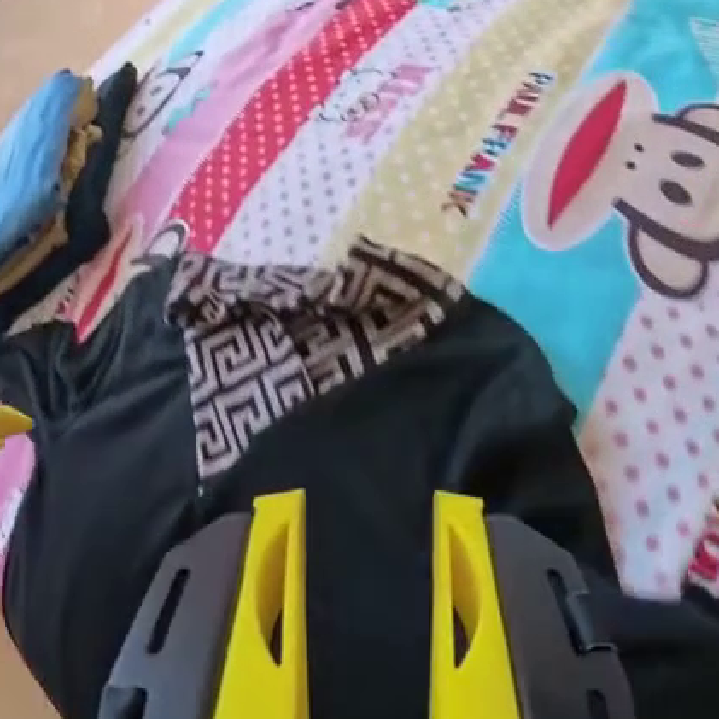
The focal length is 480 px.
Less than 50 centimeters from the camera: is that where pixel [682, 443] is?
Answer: yes
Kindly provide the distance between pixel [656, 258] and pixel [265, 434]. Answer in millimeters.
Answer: Close to 362 millimeters.
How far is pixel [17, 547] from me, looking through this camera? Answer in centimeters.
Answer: It's 48.7 centimeters away.
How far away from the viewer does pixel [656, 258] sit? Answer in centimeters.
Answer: Roughly 36.6 centimeters from the viewpoint.
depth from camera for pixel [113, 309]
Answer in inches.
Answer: The depth is 23.4 inches.
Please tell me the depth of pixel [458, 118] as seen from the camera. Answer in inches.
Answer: Its depth is about 19.5 inches.
